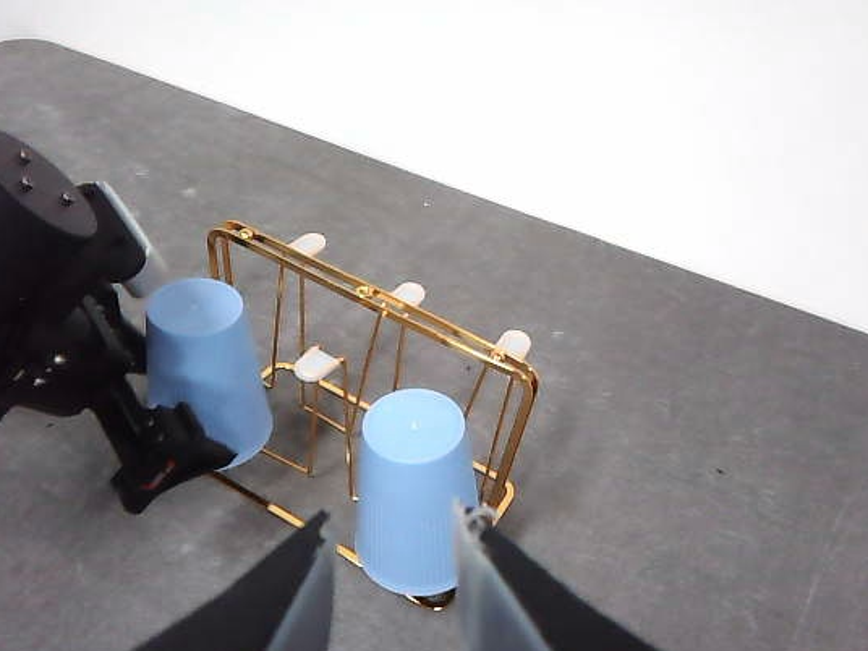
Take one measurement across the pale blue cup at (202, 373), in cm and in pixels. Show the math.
Real size ≈ 6.3 cm
Endpoints: (149, 387), (256, 361)
Size in the image = √((256 − 149)² + (387 − 361)²) = 110 px
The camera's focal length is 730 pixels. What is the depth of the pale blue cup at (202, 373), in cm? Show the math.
Depth = focal length × real size / size in the image = 730 × 6.3 / 110 = 41.8 cm
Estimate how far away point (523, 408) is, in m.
0.41
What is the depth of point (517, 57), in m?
0.73
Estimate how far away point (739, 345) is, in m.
0.71
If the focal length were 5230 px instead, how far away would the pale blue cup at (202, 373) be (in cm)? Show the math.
Depth = focal length × real size / size in the image = 5230 × 6.3 / 110 = 299.5 cm
